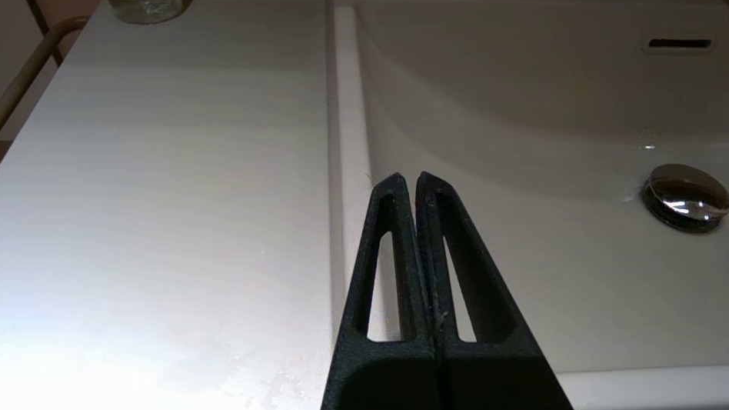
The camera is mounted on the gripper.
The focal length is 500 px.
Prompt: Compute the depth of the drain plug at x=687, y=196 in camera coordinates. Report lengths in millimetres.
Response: About 429 mm.

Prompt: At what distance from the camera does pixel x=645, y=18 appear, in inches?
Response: About 17.1 in.

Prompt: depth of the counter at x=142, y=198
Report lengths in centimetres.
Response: About 33.2 cm.

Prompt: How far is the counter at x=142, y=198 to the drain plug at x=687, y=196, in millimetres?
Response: About 439 mm.

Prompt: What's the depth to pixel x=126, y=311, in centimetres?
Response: About 27.7 cm.

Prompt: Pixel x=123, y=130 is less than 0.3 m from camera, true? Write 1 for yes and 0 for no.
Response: 0

